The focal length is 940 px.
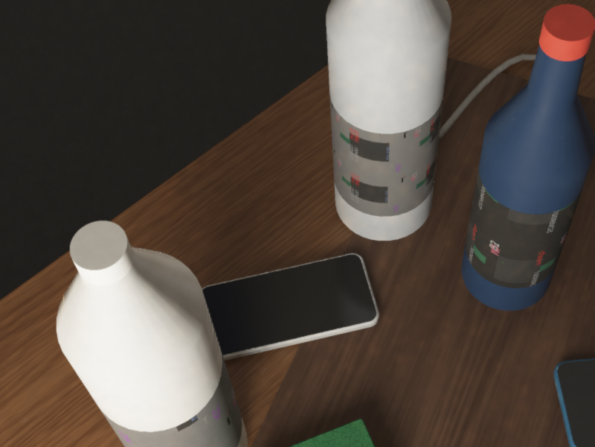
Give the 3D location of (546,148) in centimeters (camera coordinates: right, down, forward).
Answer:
(16.4, -4.9, 61.9)

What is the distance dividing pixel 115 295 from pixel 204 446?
18.7cm

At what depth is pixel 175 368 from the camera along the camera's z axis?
1.759ft

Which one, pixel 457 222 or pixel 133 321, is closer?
pixel 133 321

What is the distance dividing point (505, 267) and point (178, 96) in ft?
4.386

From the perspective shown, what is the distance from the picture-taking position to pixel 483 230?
0.717 metres

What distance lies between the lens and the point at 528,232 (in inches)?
26.98

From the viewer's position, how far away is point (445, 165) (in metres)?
0.874

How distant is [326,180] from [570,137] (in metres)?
0.302

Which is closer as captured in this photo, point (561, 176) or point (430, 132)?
point (561, 176)

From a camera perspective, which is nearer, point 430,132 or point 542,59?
point 542,59

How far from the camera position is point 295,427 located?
74.9 cm

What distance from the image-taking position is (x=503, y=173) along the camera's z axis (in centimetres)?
64.3

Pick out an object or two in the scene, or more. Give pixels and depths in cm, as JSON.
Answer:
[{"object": "phone", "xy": [291, 305], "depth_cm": 79.8}, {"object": "bottle", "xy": [532, 171], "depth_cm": 63.0}]

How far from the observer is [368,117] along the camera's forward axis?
69.3 cm

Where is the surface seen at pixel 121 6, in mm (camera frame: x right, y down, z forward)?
(-397, -489, 2121)

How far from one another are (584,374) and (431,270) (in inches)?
6.04

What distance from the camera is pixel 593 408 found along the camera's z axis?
0.733 meters
